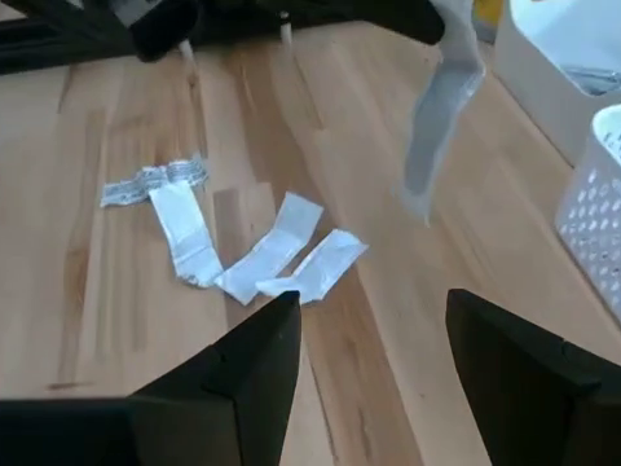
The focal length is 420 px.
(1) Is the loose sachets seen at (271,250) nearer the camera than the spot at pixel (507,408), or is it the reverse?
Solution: the spot at pixel (507,408)
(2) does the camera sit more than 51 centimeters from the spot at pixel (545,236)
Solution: no
